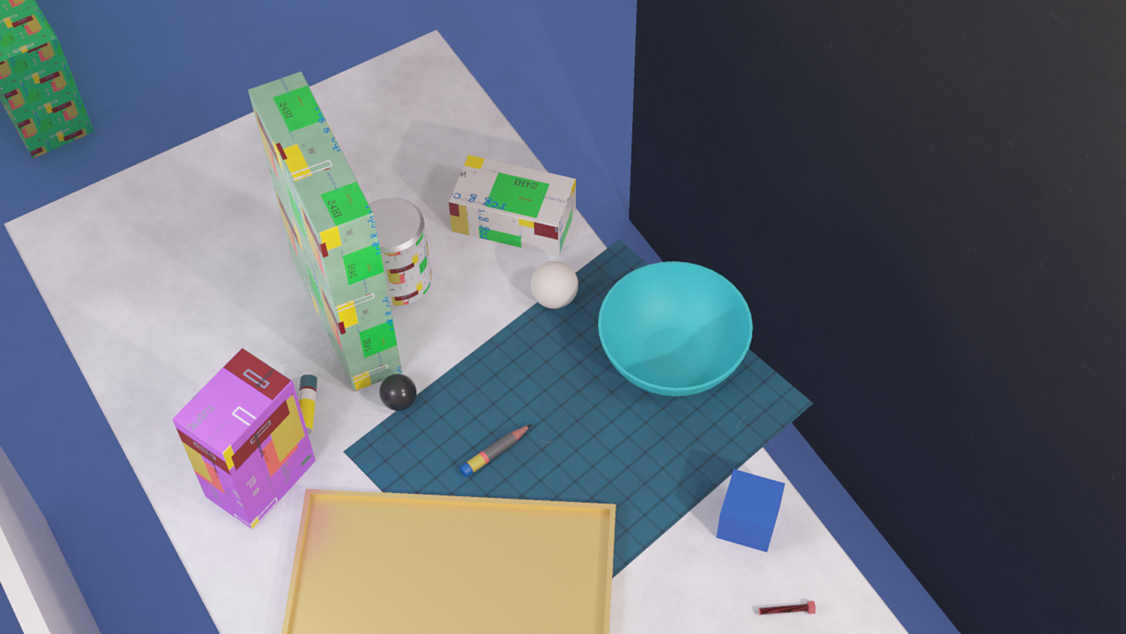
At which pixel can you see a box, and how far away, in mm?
(246, 438), 1540 mm

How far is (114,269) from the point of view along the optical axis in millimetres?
1835

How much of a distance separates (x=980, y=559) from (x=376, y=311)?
35.91 inches

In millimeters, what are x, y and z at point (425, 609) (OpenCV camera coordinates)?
(-136, 289, 1599)

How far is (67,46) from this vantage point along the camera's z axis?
2.88 m

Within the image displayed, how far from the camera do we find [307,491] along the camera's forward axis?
1661mm

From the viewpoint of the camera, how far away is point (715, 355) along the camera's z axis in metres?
1.75

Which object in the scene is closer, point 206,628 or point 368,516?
point 368,516

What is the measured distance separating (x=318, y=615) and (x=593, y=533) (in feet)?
0.94

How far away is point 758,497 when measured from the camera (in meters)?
1.61

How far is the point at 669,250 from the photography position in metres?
2.56

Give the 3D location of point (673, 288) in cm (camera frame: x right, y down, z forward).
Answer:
(12.2, -3.1, 177.5)

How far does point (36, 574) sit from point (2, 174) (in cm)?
123.2

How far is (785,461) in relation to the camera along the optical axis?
2.40m

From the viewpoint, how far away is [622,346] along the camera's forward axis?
1.75 metres

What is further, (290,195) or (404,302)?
(404,302)

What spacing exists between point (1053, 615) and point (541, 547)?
0.73m

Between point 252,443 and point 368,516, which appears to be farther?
point 368,516

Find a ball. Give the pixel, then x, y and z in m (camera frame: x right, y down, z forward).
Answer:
[554, 284], at (-0.009, -0.035, 1.758)
